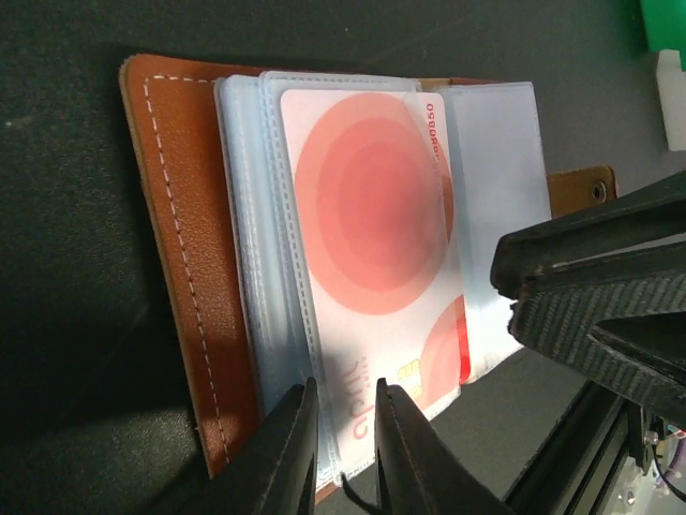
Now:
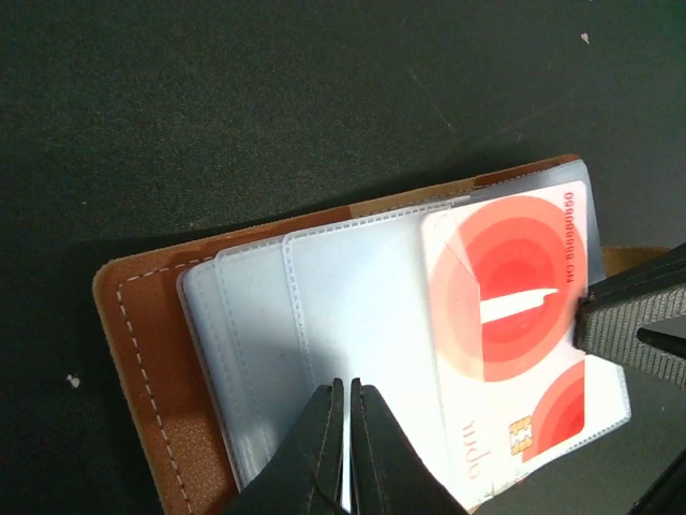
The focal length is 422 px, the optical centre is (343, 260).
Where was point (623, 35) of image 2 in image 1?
out of view
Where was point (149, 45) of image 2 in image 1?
out of view
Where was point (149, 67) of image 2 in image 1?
out of view
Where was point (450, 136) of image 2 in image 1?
[350, 43]
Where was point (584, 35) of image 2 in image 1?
out of view
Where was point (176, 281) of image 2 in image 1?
moved
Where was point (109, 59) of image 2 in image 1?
out of view
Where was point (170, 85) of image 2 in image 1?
out of view
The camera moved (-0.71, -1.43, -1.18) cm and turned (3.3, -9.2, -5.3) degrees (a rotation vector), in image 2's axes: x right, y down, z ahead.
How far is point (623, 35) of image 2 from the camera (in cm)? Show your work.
In image 1: out of view, so can't triangulate
Estimated depth ≈ 19.3 cm
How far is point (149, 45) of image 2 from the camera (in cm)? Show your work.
In image 1: out of view, so can't triangulate
Estimated depth ≈ 8.3 cm
